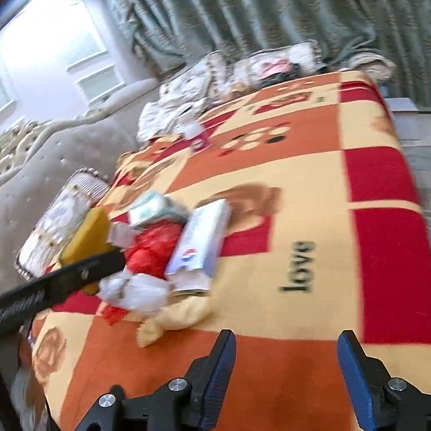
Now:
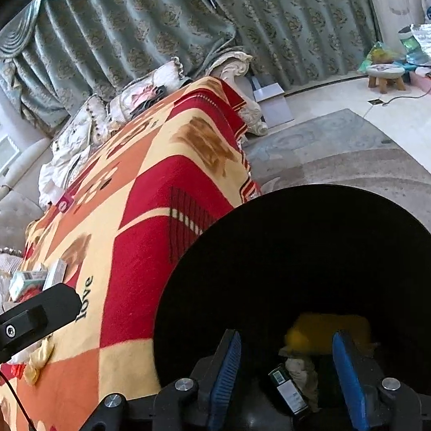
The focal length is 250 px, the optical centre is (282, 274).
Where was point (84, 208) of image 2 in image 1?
[242, 155]
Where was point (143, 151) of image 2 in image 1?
[330, 124]
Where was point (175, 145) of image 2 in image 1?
[385, 136]
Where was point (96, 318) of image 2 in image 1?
[340, 301]
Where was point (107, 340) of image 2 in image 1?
[377, 335]
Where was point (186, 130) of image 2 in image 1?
[386, 124]
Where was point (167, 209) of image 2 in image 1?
[419, 208]
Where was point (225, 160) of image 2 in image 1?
hidden
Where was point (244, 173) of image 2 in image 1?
hidden
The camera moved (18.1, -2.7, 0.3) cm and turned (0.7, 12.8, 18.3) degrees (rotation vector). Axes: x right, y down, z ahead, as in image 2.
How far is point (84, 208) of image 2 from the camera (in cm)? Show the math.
In image 1: (242, 155)
Lens distortion: too large to triangulate
Estimated depth ≈ 37.5 cm
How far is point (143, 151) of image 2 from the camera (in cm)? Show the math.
In image 1: (330, 124)
Lens distortion: too large to triangulate
Estimated depth ≈ 38.8 cm
